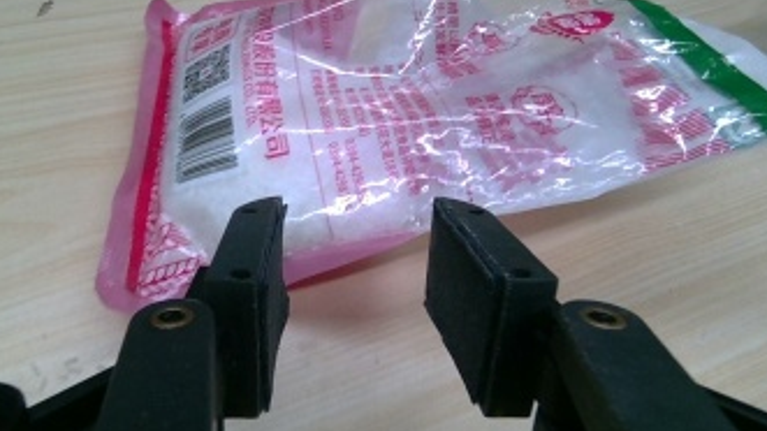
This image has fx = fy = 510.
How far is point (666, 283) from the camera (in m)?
0.182
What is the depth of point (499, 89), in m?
0.162
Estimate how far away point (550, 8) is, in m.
0.190
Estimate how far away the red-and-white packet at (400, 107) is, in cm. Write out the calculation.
True span ≈ 21.6 cm
Opposite edges: (131, 156), (749, 46)
Span in the image = √((749 - 131)² + (156 - 46)²) = 628 px
Depth = focal length × true span / span in the image = 510 × 21.6 / 628 = 17.5 cm
